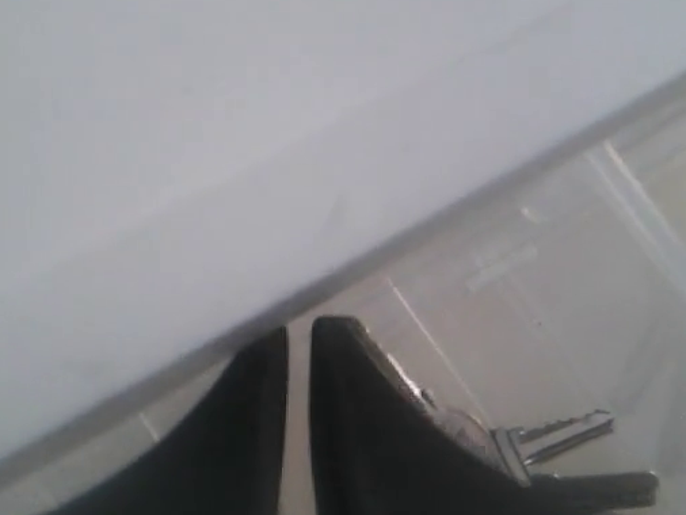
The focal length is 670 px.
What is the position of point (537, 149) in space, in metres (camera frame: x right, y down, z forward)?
(0.032, -0.018, 0.110)

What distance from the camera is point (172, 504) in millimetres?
61

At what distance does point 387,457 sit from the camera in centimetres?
7.2

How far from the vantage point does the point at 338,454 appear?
0.072m

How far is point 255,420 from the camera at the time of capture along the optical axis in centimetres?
8.3

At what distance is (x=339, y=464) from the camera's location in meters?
0.070

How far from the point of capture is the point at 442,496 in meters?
0.063

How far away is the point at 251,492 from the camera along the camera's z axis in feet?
0.209

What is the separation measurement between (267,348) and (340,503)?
0.042 meters

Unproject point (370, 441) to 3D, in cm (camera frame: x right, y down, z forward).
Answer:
(0.3, 2.0, 7.6)

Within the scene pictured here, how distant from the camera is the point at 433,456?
0.237 ft

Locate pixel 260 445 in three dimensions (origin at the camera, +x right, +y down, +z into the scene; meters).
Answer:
(-0.009, 0.021, 0.075)

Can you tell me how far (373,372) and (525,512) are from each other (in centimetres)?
3.7

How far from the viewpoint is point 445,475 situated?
6.8 cm

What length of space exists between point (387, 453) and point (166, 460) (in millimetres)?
24
